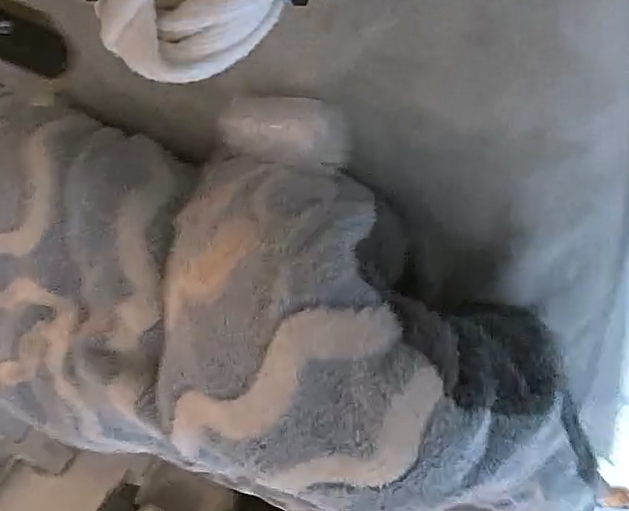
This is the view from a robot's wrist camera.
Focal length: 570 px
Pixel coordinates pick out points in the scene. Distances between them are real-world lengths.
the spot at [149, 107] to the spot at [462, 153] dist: 18.7 centimeters
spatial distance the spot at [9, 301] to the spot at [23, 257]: 5.1 centimeters
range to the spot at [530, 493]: 40.3 centimeters
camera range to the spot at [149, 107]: 31.9 centimeters
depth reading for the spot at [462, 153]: 24.3 centimeters
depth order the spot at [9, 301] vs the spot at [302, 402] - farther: the spot at [9, 301]
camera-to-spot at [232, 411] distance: 21.9 centimeters
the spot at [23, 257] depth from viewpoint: 31.8 centimeters
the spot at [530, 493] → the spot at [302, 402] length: 30.3 centimeters
